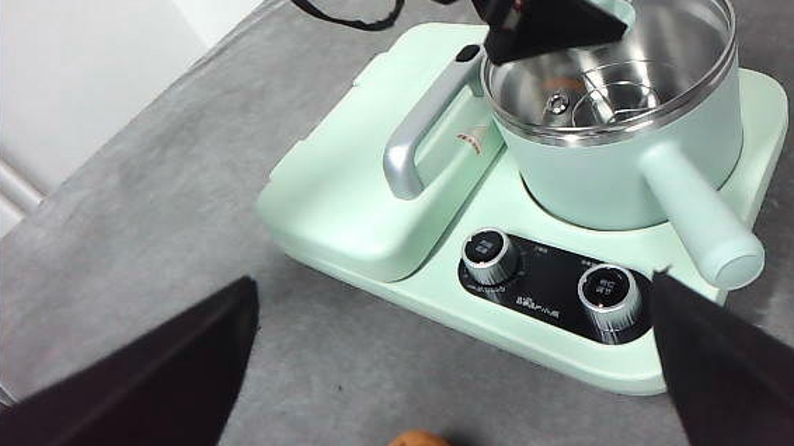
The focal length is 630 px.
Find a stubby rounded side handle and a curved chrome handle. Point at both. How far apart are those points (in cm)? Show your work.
Stubby rounded side handle: pixel (727, 254), depth ≈ 29.5 cm
Curved chrome handle: pixel (400, 167), depth ≈ 43.4 cm
Gap across the image ≈ 16.7 cm
Depth gap = 43.4 - 29.5 = 13.9 cm
Distance = √(gap across the image² + depth gap²) = √(16.7² + 13.9²) = 21.7 cm
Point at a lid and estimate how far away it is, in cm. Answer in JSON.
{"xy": [568, 100], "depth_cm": 41.8}
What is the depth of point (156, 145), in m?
0.83
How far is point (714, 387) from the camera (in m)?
0.10
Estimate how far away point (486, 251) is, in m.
0.41
